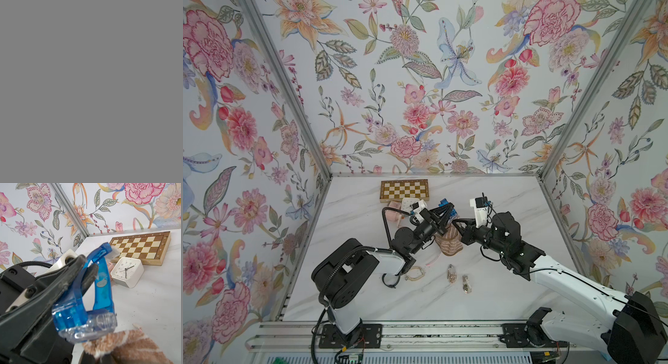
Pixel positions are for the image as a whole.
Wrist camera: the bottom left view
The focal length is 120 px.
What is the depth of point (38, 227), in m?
0.662
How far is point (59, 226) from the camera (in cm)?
74.3
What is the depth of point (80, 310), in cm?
6.9
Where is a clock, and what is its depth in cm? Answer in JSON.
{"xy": [127, 271], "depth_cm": 38.6}
